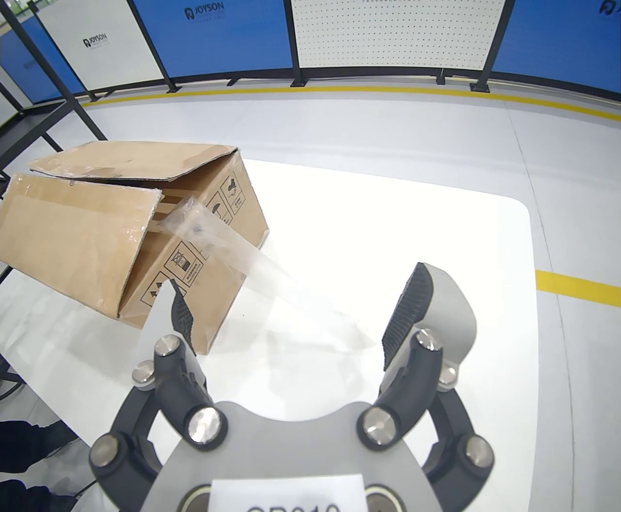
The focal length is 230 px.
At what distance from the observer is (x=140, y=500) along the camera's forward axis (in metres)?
0.052

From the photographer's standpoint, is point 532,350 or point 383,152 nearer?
point 532,350

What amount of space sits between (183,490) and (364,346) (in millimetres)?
287

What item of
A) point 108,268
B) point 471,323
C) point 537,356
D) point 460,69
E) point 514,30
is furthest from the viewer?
point 460,69

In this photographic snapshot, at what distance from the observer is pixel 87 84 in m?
2.538

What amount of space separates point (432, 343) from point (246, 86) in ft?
9.315

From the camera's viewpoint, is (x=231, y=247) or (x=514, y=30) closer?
(x=231, y=247)

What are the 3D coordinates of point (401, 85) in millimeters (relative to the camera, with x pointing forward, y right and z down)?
(1896, 830, -1427)

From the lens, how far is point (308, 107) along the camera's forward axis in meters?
1.893

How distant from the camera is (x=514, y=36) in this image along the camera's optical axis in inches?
55.53

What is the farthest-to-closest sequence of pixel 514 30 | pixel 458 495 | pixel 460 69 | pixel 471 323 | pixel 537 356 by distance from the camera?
pixel 460 69 → pixel 514 30 → pixel 537 356 → pixel 471 323 → pixel 458 495

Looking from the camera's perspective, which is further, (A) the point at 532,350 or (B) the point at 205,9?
(B) the point at 205,9

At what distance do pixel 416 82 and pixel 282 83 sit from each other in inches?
48.01

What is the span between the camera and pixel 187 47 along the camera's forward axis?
6.859 feet

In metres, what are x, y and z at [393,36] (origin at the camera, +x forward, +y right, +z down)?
(1.663, 0.690, -1.659)

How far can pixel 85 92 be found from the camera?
8.682ft

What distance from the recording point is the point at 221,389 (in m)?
0.304

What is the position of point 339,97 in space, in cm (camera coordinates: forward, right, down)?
(191.5, 30.0, -130.8)

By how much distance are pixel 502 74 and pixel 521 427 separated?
2.464m

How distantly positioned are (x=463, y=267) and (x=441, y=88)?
217.7 centimetres

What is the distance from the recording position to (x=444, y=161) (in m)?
1.359

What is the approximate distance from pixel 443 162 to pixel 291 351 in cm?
150.8

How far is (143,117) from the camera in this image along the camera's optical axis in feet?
7.227
